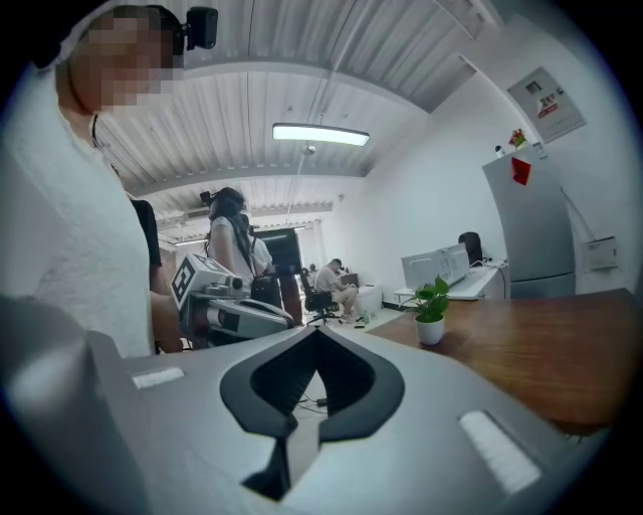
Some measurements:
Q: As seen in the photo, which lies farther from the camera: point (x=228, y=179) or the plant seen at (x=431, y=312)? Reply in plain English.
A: Of the pair point (x=228, y=179) and the plant seen at (x=431, y=312), the one farther out is point (x=228, y=179).
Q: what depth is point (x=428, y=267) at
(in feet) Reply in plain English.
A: In camera coordinates, point (x=428, y=267) has a depth of 2.6 ft.
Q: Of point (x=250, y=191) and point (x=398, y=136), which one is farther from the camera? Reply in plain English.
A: In terms of distance to the camera, between point (x=398, y=136) and point (x=250, y=191) the larger belongs to point (x=250, y=191).
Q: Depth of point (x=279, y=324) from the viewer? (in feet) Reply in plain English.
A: The camera sees point (x=279, y=324) at a depth of 0.5 ft.
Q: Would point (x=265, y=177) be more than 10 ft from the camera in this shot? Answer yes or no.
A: No.
